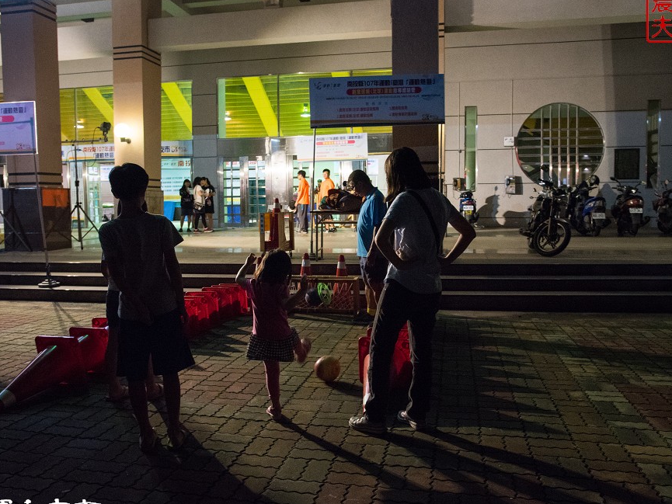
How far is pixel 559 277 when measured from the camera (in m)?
8.59

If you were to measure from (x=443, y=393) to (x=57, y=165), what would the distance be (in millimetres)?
11028

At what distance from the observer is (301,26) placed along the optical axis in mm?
14680

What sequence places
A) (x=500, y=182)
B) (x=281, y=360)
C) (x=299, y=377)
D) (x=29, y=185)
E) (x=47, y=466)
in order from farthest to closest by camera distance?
(x=500, y=182), (x=29, y=185), (x=299, y=377), (x=281, y=360), (x=47, y=466)

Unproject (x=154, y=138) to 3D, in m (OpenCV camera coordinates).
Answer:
(-4.95, -3.09, 15.87)

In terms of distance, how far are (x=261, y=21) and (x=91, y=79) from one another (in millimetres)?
7477

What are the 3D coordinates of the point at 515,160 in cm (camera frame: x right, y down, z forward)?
(509, -260, 1684)

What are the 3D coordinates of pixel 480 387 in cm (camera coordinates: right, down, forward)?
(117, 110, 480)

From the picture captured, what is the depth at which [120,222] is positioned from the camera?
338 cm

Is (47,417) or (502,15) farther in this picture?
(502,15)

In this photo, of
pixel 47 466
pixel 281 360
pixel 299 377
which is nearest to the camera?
pixel 47 466

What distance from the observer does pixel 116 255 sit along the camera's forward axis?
3.38 meters

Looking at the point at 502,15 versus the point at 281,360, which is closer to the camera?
the point at 281,360

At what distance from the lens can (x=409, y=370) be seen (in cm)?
458

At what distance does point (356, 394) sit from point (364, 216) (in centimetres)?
235

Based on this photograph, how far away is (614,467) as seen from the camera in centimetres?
336

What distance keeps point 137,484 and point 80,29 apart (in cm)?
1627

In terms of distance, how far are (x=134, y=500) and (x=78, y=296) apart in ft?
21.6

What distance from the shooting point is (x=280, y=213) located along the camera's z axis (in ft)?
33.7

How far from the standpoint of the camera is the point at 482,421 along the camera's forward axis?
4.07 m

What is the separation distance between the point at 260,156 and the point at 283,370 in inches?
554

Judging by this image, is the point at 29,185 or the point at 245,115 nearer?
the point at 29,185

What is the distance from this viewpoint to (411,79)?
29.2ft
